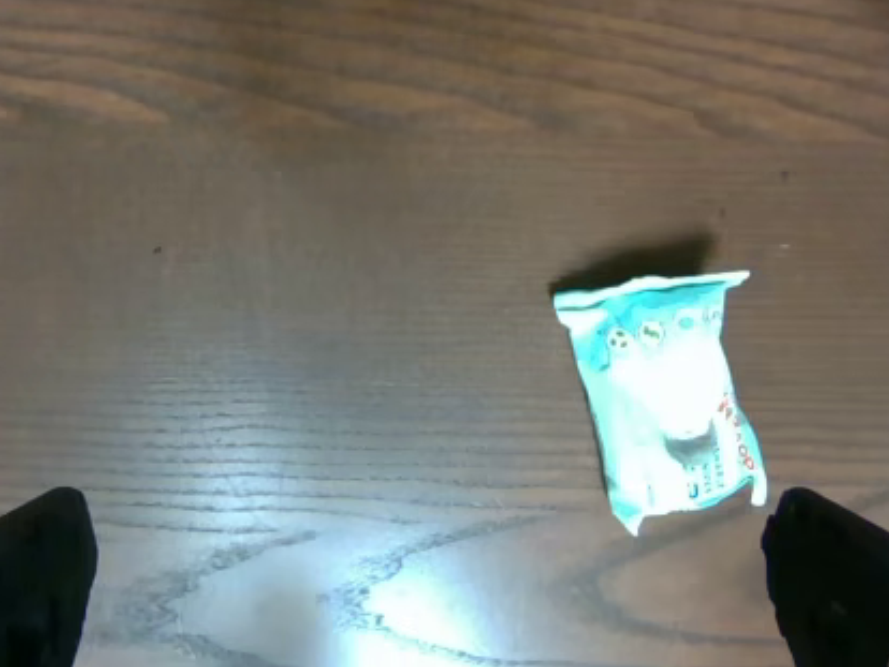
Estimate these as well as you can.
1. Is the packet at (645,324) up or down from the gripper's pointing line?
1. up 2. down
2. down
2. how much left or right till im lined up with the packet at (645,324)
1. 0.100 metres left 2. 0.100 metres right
2. 0.100 metres right
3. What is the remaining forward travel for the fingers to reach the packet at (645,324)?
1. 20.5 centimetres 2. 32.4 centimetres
1. 20.5 centimetres
